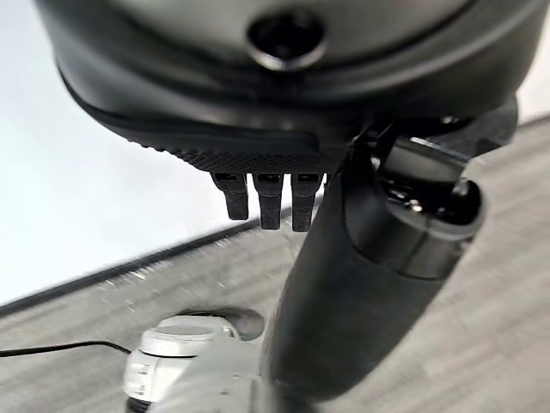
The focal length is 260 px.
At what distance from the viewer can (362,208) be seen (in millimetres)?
59

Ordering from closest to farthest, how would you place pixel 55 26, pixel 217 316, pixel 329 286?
1. pixel 55 26
2. pixel 329 286
3. pixel 217 316

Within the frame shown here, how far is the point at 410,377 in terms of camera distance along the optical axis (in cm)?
54.6

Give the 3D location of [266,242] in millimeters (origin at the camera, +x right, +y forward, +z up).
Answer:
(-47, 589, -56)

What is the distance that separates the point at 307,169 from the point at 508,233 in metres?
0.77

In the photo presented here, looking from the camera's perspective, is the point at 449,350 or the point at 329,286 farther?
the point at 449,350

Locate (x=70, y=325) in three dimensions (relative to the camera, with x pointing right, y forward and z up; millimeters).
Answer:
(-444, 528, -221)

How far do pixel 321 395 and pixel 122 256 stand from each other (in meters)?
0.57

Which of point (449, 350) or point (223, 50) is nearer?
point (223, 50)

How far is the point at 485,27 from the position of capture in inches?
1.43

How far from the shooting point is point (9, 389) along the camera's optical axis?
19.52 inches

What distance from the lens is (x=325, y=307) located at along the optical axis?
70 millimetres

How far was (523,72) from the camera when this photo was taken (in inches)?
1.83

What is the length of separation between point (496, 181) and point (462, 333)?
0.39 metres

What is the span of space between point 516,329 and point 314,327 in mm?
756

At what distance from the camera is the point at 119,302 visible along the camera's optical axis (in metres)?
0.54

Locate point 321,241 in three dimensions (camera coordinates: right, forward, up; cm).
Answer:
(0.9, 6.9, -0.6)

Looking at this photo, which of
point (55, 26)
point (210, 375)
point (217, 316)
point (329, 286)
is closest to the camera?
point (55, 26)

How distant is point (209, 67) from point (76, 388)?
70.6cm

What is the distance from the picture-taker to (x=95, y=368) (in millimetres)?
512

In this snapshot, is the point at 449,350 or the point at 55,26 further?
the point at 449,350

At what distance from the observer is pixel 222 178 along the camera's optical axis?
0.11 m

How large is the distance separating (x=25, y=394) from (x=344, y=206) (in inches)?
30.36
